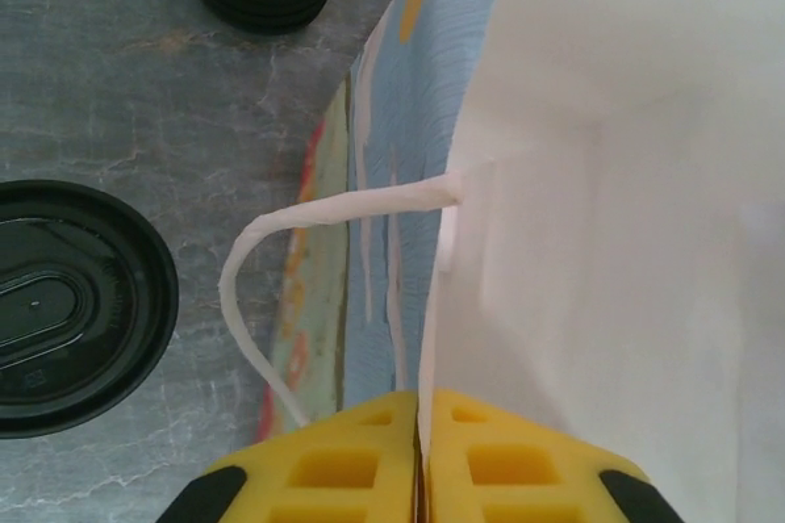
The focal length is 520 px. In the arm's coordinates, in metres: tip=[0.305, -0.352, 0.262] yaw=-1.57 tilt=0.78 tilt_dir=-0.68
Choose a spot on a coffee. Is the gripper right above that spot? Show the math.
Coffee: pixel (72, 304)
Going straight down, the gripper lands at: (204, 331)
Offset right in the image ~ -0.061 m
Offset up in the image ~ 0.019 m
Image right, in the arm's axes = (cos(yaw), sin(yaw)) = (cos(-1.57), sin(-1.57)) = (0.001, -1.000)
Image up, in the arm's axes = (-sin(yaw), cos(yaw)) = (1.000, 0.001)
Move = offset right * image right + offset up * image up = -0.061 * (0.001, -1.000) + 0.019 * (1.000, 0.001) = (0.019, 0.061) m
New position = tip + move = (0.305, -0.352) + (0.019, 0.061) = (0.324, -0.291) m
Distance to move = sqrt(0.019**2 + 0.061**2) = 0.064 m
Lined up (within 0.02 m)? 0.064 >= 0.02, so no
